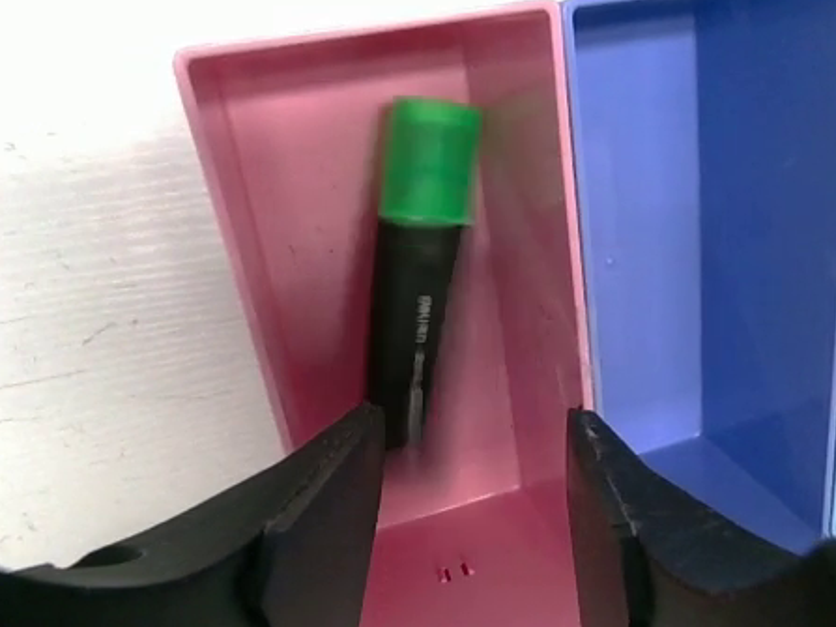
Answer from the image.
**Question:** Which one's nearer to the gripper jaws — the small square blue plastic bin at x=719, y=87 or the pink bin at x=468, y=605?
**Answer:** the pink bin

